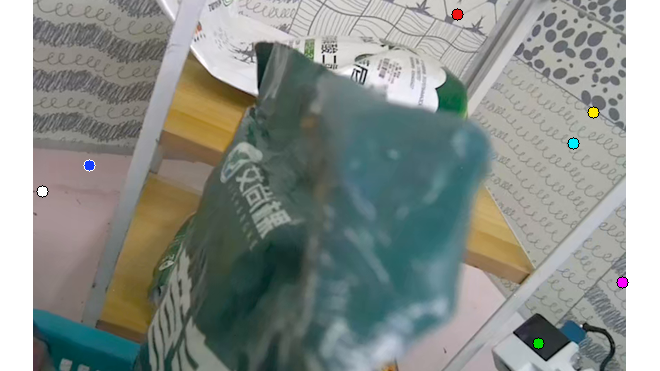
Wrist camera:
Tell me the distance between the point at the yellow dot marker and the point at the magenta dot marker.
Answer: 22.7 cm
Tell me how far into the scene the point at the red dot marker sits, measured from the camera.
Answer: 78.3 cm
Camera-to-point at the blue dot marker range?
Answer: 53.9 cm
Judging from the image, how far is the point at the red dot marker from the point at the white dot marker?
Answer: 64.7 cm
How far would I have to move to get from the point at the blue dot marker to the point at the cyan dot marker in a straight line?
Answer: 69.2 cm
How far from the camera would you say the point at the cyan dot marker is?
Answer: 77.2 cm
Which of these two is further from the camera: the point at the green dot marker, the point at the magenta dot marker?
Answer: the point at the magenta dot marker
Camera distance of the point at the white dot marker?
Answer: 47.1 cm
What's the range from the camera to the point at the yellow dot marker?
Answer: 75.4 cm
